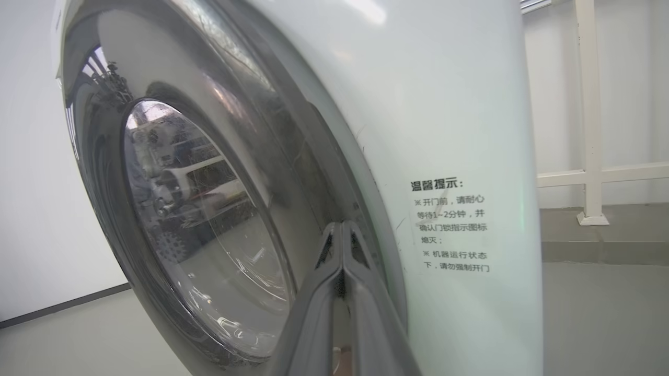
Query: Are the camera and the point at [597, 253] less than 30 centimetres apart? Write 1 for yes and 0 for no.
Result: 0
Query: closer to camera: the white railing at [590, 172] or the point at [608, 332]?
Result: point at [608, 332]
Query: If I'm looking through this camera, how far away is the point at [617, 155], in cm? Number only.
Result: 69.9
Query: Give me the range from the camera to the point at [557, 100]. Use cm. Number only.
Result: 73.4
Query: Tell me how far it is between the point at [617, 155] and the white railing at [590, 172]. Use cm. Number only.
Result: 10.3
